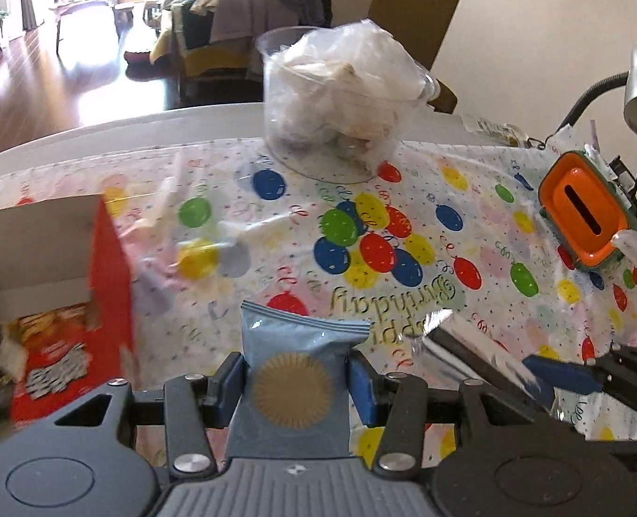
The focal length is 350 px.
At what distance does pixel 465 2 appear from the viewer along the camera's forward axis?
857 mm

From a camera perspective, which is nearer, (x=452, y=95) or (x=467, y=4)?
(x=452, y=95)

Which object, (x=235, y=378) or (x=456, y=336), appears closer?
(x=235, y=378)

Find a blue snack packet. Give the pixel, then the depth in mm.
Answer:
(295,381), 135 mm

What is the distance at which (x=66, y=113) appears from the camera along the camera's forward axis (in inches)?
63.43

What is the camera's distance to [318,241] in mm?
385

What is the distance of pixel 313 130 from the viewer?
421mm

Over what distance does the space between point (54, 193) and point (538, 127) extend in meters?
1.075

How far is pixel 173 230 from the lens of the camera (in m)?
0.350

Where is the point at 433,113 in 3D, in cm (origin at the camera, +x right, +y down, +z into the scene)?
(24.2, -30.4, 66.0)

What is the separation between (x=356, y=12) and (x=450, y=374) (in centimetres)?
217.8

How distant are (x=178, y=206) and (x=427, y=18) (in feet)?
7.683

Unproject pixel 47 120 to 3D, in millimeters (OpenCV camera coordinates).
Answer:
(-1643, -895, 1555)

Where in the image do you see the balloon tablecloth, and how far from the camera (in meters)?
[393, 227], 0.424 meters

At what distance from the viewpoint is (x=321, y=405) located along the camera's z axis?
0.432 feet

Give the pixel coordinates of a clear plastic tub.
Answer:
[337,106]

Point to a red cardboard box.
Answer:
[108,292]

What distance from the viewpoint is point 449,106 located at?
2.433ft

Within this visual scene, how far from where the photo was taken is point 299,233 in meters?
0.385

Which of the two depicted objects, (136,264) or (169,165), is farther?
(169,165)

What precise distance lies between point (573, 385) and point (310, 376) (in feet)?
0.575

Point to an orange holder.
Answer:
[584, 218]
